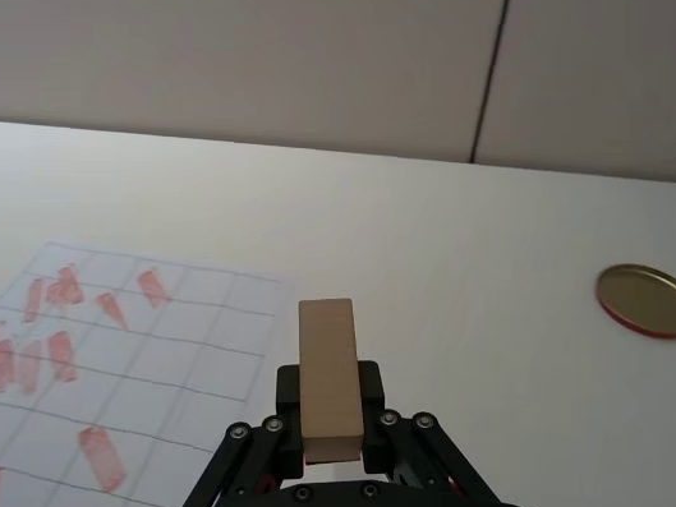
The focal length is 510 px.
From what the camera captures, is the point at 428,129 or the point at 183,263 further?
the point at 428,129

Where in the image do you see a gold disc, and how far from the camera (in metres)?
(648, 299), 0.334 metres

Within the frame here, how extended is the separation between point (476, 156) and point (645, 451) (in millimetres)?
267

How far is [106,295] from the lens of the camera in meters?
0.337

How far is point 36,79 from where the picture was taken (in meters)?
0.472

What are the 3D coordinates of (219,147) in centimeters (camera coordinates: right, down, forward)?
(-11.0, -9.8, 46.0)

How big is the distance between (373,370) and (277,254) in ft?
0.695

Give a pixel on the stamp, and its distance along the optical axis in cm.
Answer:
(329, 370), 15.4 cm

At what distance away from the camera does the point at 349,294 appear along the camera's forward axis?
0.339 m

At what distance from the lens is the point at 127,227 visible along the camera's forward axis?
0.382 meters

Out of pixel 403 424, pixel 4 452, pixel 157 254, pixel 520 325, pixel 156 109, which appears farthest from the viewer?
pixel 156 109

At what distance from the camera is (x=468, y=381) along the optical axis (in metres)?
0.295

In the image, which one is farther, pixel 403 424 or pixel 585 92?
pixel 585 92

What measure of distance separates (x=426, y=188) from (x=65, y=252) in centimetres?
28.4

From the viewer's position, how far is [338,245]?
1.216 feet

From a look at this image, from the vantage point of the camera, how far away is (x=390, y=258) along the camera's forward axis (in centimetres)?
36.1

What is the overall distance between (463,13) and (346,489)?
35.8 cm

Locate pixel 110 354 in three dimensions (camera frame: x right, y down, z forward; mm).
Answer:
(-142, 63, 307)

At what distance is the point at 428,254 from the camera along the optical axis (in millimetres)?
364
